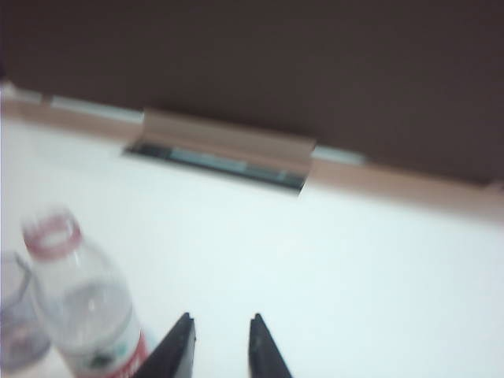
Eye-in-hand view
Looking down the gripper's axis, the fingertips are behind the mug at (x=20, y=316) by 6.2 in.
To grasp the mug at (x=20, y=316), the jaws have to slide left.
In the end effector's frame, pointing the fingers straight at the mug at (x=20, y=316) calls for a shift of 8.5 in to the left and 7.8 in down.
